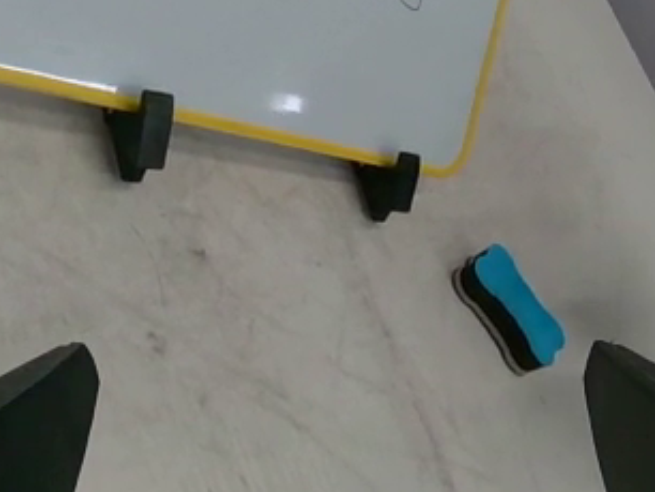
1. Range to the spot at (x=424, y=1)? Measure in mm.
425 millimetres
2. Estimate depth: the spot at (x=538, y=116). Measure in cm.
62.3 centimetres
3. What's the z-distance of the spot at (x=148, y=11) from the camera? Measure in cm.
33.6 centimetres
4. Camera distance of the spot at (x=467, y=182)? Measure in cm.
52.2 centimetres
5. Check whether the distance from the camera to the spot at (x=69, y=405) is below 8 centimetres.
no
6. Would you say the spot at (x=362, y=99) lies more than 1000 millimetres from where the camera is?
no
